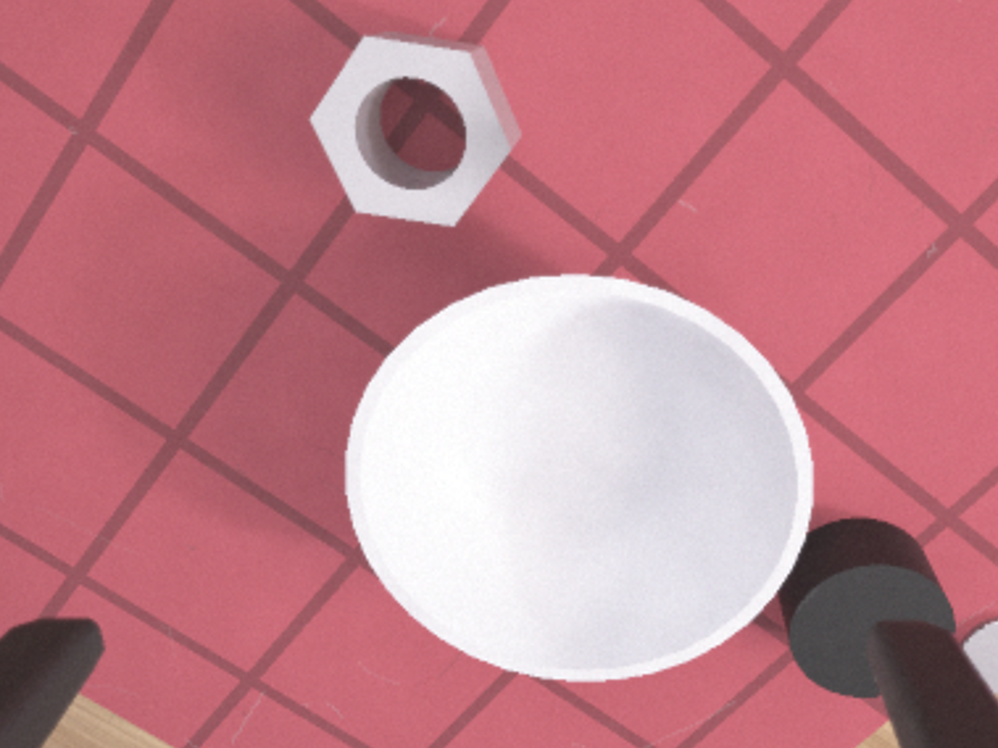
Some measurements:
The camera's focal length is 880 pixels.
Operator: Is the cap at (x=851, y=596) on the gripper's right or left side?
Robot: right
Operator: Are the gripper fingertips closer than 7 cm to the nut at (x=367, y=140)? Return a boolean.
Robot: false
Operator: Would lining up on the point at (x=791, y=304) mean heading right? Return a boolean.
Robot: true
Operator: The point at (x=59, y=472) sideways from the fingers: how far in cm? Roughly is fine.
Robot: left 12
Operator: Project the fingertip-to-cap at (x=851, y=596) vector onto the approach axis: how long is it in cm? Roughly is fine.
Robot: 9
